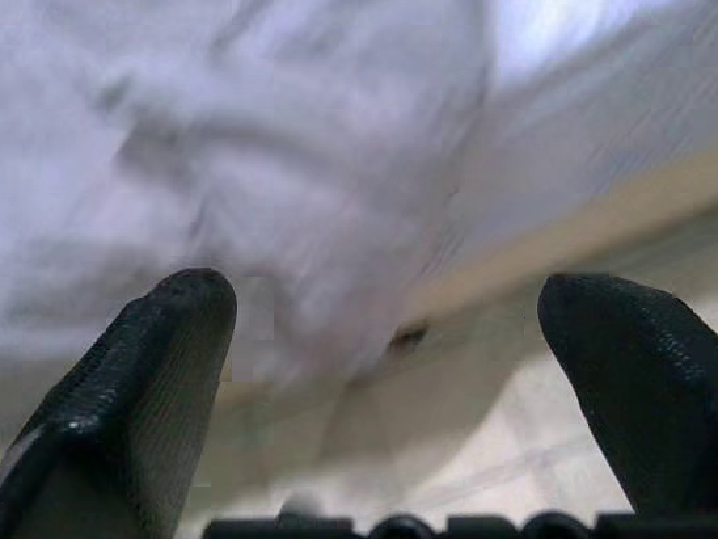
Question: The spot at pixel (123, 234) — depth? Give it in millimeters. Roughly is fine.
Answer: 405

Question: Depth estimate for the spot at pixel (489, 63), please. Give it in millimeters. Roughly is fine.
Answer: 403

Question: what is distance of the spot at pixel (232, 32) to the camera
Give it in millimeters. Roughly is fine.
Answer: 392

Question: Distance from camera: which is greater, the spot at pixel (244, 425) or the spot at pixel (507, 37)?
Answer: spot at pixel (244, 425)

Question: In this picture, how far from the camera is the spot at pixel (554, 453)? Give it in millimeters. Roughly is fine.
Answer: 686

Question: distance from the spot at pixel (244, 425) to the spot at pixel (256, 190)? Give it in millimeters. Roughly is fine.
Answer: 571

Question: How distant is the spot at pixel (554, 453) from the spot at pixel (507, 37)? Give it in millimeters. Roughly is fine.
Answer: 519

